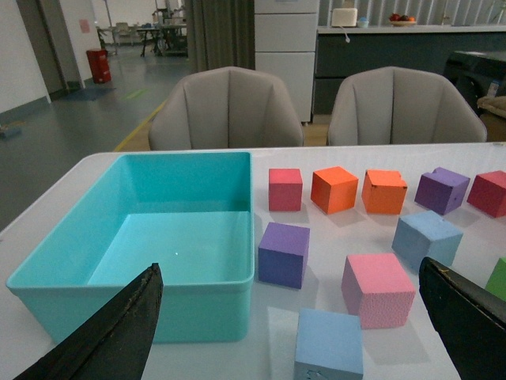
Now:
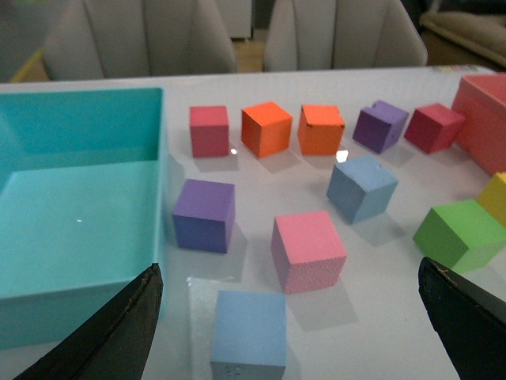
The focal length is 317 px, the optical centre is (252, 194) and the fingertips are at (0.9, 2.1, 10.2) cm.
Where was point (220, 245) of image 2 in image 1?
[297, 279]
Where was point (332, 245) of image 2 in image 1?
[401, 281]
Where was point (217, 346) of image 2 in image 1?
[301, 350]
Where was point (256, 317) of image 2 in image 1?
[334, 332]
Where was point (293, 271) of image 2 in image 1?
[365, 302]
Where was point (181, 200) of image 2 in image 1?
[265, 237]
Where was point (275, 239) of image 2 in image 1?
[346, 275]
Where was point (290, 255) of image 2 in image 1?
[362, 285]
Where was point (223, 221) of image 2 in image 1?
[301, 255]
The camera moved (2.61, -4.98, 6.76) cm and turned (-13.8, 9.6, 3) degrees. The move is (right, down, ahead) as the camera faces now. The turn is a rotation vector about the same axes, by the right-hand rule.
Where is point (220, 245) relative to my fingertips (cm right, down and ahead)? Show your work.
Match in image 1: (297, 279)
Lens distortion: small
With the camera's turn undone = (297, 279) rotated by (13.8, -9.6, -3) degrees = (245, 199)
Disparity in y = 199 − 245 = -46 px
Pixels from centre = 199 − 194 = 5 px
Depth = (focal length × move down − pixels from centre × move ahead) / disparity = (317 × (-4.98) − 5 × 6.76) / (-46) = (-1578.66 − 33.8) / (-46) = -1612.46 / (-46) = 35.1 cm
Right of the camera = (x − centre x) × depth / focal length = (220 − 252) × 35.1 / 317 = -3.5 cm
Down from the camera = (y − centre y) × depth / focal length = (245 − 194) × 35.1 / 317 = 5.6 cm
From the fingertips = (right, down, depth) − fingertips = (-3.5, 5.6, 35.1) − (0.9, 2.1, 10.2) = (-4.4, 3.5, 24.9) cm
Would closing now pinch that exact spot? no
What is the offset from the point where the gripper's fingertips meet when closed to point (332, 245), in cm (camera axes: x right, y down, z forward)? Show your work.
Match in image 1: (401, 281)
Lens distortion: small
With the camera's turn undone = (401, 281) rotated by (13.8, -9.6, -3) degrees = (339, 194)
Disparity in y = 194 − 245 = -51 px
Pixels from centre = 194 − 194 = 0 px
Depth = (focal length × move down − pixels from centre × move ahead) / disparity = (317 × (-4.98) − 0 × 6.76) / (-51) = (-1578.66 − 0) / (-51) = -1578.66 / (-51) = 31.0 cm
Right of the camera = (x − centre x) × depth / focal length = (332 − 252) × 31.0 / 317 = 7.8 cm
Down from the camera = (y − centre y) × depth / focal length = (245 − 194) × 31.0 / 317 = 5.0 cm
From the fingertips = (right, down, depth) − fingertips = (7.8, 5.0, 31.0) − (0.9, 2.1, 10.2) = (6.9, 2.9, 20.8) cm
Would closing now pinch that exact spot? no
